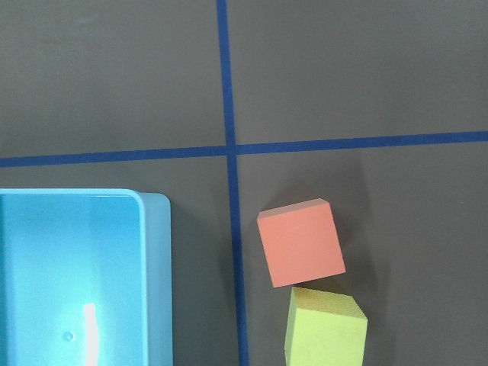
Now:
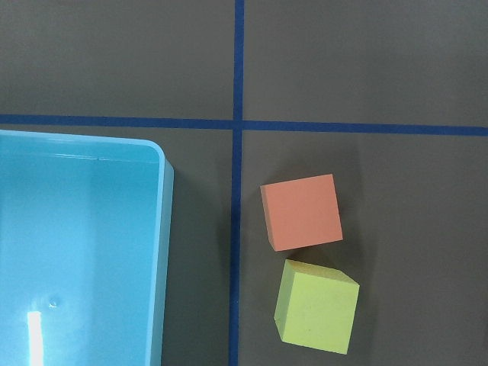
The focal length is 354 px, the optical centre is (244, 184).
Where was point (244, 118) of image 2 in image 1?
[237, 142]
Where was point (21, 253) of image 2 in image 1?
[33, 292]
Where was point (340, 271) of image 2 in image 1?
[350, 298]
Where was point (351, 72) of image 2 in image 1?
[351, 82]
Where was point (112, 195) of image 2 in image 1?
[112, 231]
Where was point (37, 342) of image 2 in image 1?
out of view
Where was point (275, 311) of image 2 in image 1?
[285, 340]
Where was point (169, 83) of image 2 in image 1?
[158, 113]
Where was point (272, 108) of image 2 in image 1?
[266, 129]
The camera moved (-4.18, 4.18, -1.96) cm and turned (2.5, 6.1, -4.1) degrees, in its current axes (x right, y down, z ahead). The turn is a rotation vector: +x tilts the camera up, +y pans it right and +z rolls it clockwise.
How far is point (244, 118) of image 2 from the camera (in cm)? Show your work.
Match in image 1: (237, 142)
Lens distortion: small
With the camera's turn undone = (237, 142) rotated by (-2.5, -6.1, 4.1) degrees = (202, 156)
Shift in x = 202 − 244 = -42 px
Pixels from centre = 202 − 244 = -42 px
Depth = (focal length × move right − pixels from centre × move ahead) ÷ shift = (354 × (-4.18) − (-42) × (-1.96)) ÷ (-42) = (-1479.72 − 82.32) ÷ (-42) = -1562.04 ÷ (-42) = 37.2 cm
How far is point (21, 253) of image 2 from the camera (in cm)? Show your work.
Match in image 1: (33, 292)
Lens distortion: small
With the camera's turn undone = (33, 292) rotated by (-2.5, -6.1, 4.1) degrees = (-34, 300)
Shift in x = -34 − 21 = -55 px
Pixels from centre = -34 − 244 = -278 px
Depth = (focal length × move right − pixels from centre × move ahead) ÷ shift = (354 × (-4.18) − (-278) × (-1.96)) ÷ (-55) = (-1479.72 − 544.88) ÷ (-55) = -2024.6 ÷ (-55) = 36.8 cm
